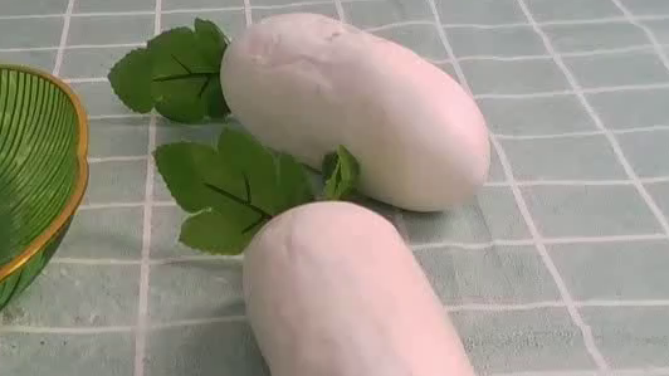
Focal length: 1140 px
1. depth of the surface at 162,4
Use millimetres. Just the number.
636
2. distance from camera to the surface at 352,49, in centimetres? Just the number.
42.8
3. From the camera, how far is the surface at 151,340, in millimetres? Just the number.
370
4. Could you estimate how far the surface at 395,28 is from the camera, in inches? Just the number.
23.8
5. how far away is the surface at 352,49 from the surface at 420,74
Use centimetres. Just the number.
2.7
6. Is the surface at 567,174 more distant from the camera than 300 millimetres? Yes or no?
yes
